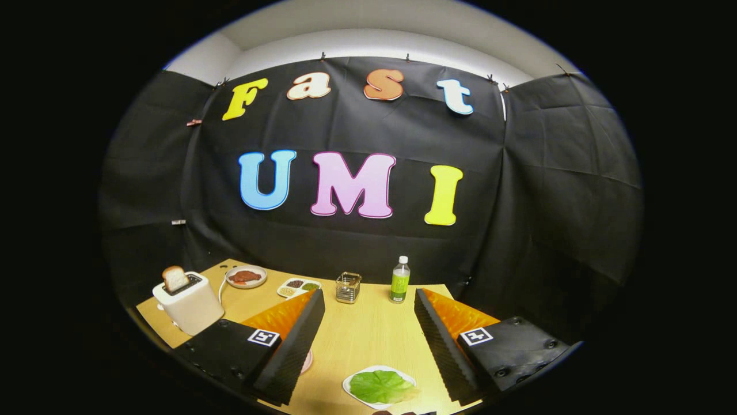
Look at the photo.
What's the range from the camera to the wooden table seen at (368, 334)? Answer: ~0.425 m
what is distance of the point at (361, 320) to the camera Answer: ~0.490 m
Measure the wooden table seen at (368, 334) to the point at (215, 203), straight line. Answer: ~1.044 m
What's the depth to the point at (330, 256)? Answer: ~0.812 m
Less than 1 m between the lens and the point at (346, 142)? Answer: Yes
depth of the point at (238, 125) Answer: ~0.718 m
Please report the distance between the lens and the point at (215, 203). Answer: ~0.779 m
